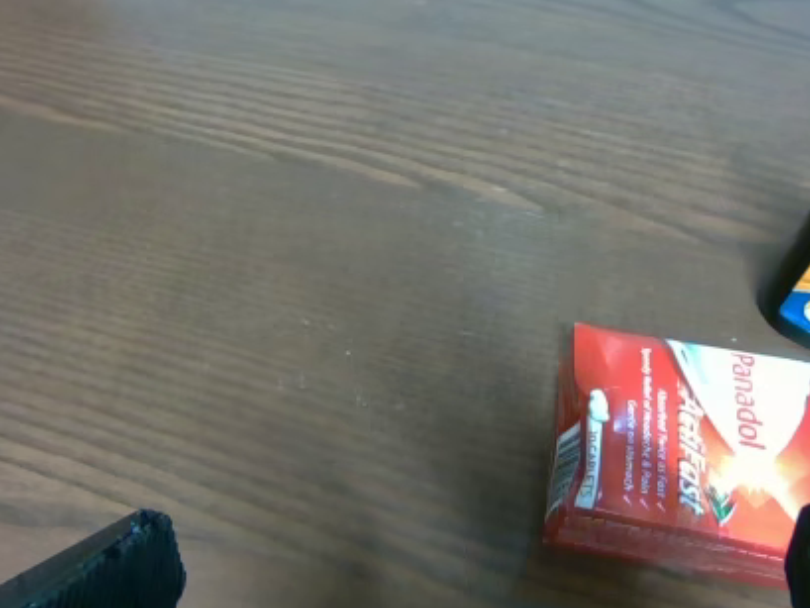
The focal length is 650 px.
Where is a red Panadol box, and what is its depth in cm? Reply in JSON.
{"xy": [690, 462], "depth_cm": 19.5}
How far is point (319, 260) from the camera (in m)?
0.283
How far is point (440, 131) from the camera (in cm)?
34.2
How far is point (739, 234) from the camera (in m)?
0.304
